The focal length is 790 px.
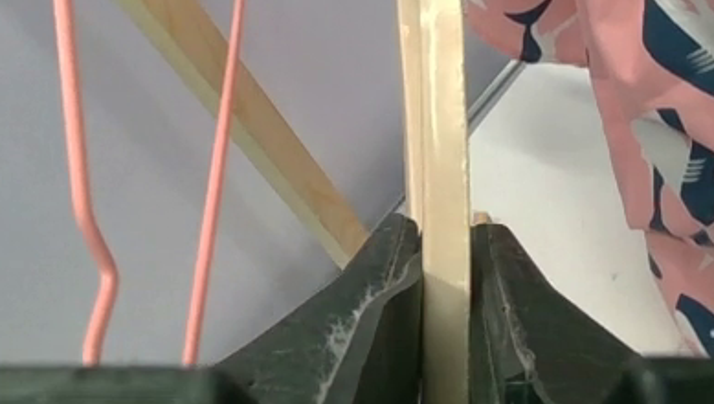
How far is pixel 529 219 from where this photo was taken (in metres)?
0.67

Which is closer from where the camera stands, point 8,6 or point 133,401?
point 133,401

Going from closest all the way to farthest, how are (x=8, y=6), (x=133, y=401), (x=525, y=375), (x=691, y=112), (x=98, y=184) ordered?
(x=133, y=401)
(x=525, y=375)
(x=691, y=112)
(x=8, y=6)
(x=98, y=184)

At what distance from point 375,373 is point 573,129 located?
658 mm

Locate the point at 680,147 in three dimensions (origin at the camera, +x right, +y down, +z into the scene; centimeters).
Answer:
(14.0, -2.3, 32.8)

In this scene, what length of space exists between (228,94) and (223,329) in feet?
1.20

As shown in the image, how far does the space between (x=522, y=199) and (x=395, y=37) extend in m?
0.18

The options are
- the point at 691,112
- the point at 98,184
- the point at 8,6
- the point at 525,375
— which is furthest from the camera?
the point at 98,184

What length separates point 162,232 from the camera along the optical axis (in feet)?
1.98

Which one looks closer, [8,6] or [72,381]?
[72,381]

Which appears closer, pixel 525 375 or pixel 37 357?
pixel 525 375

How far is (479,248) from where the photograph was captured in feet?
0.40

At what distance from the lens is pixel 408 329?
103 mm

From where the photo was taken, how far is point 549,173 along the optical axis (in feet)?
2.26

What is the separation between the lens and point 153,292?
2.037 ft

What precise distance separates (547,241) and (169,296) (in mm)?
303

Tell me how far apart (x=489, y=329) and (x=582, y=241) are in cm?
56.7

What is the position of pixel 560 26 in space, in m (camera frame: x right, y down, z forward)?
(0.146, -0.125, 0.545)

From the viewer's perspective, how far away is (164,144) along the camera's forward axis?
573 mm

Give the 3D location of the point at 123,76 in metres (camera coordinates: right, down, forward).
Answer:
(-0.148, -0.082, 0.529)

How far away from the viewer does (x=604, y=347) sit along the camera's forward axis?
0.279ft

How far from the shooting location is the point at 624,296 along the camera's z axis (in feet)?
1.95
